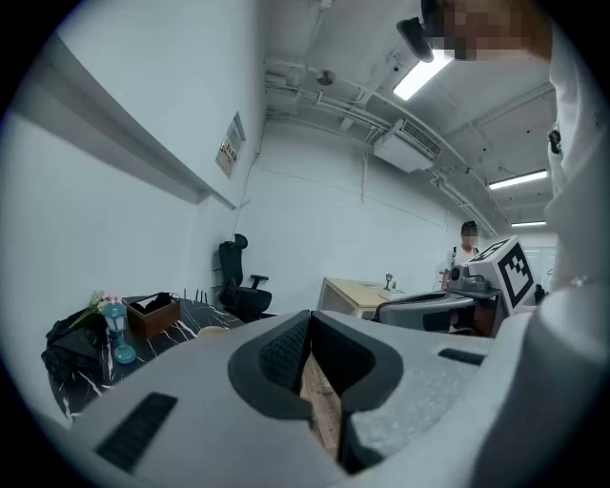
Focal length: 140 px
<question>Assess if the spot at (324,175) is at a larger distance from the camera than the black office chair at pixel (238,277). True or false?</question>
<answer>true</answer>
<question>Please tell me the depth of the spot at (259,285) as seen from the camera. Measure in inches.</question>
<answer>~74.9 inches</answer>
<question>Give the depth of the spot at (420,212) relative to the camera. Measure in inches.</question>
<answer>~102.2 inches</answer>
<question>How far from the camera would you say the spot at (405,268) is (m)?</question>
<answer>~2.483 meters</answer>
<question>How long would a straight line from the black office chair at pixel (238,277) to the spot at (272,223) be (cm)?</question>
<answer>~84.4 centimeters</answer>
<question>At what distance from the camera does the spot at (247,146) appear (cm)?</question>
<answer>~153.2 centimeters</answer>
